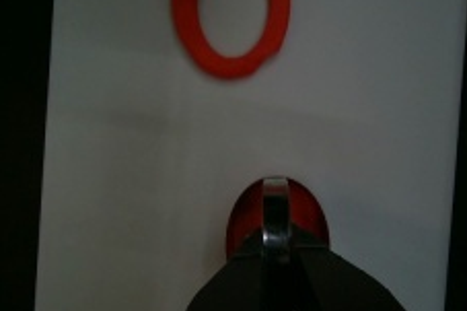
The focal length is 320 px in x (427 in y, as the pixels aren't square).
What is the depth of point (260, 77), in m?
0.185
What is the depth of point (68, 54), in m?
0.183
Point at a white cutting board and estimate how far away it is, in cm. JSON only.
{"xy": [151, 155], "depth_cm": 18.6}
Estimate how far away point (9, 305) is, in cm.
19.1
